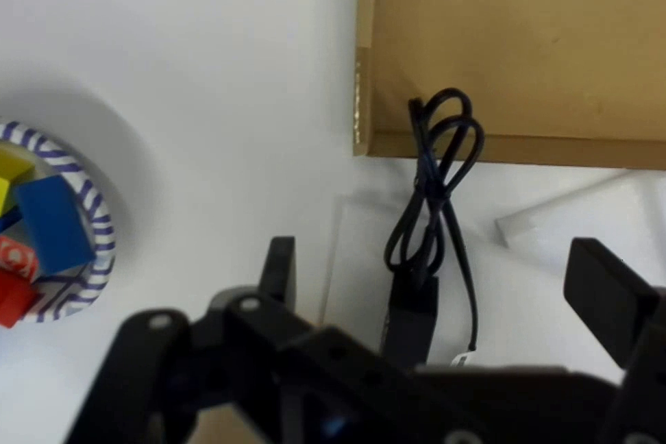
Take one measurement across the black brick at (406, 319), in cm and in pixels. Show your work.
True size ~ 2.8 cm
Edges: (386, 315), (435, 325)
Size in pixels = sqrt((435 - 386)**2 + (325 - 315)**2) = 50 px
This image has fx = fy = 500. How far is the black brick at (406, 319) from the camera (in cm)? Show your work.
Distance = focal length * true size / size in pixels = 500 * 2.8 / 50 = 28.0 cm
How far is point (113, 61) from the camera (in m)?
0.312
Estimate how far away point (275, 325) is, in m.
0.107
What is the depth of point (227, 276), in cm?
36.6
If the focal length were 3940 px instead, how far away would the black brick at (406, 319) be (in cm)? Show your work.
Distance = focal length * true size / size in pixels = 3940 * 2.8 / 50 = 220.6 cm
